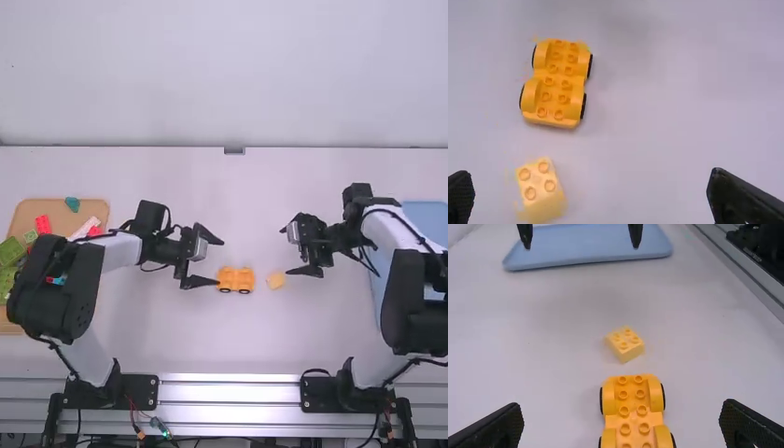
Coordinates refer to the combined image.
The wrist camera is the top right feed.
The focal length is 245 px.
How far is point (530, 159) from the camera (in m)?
0.225
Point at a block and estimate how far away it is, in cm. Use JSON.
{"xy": [541, 192], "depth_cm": 19.6}
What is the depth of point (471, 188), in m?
0.095
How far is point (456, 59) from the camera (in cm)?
26.4
